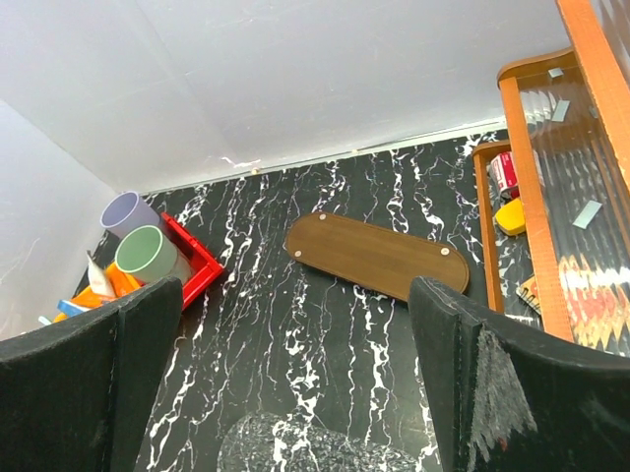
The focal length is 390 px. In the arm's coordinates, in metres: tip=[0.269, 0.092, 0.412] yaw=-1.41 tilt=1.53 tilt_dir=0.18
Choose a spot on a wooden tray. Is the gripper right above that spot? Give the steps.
Wooden tray: pixel (381, 260)
Where the gripper would land: (442, 444)
Error right in the image ≈ -0.034 m
Error up in the image ≈ 0.245 m
Image right, in the arm's axes = (cos(yaw), sin(yaw)) = (cos(-1.41), sin(-1.41)) = (0.160, -0.987)
Image up, in the arm's axes = (-sin(yaw), cos(yaw)) = (0.987, 0.160)
Move = error right × image right + error up × image up = -0.034 × (0.160, -0.987) + 0.245 × (0.987, 0.160) = (0.236, 0.073) m
Target = tip + move = (0.269, 0.092) + (0.236, 0.073) = (0.505, 0.165) m
Distance to move = √(0.236² + 0.073²) = 0.247 m
Lined up (within 0.02 m)? 0.247 ≥ 0.02, so no
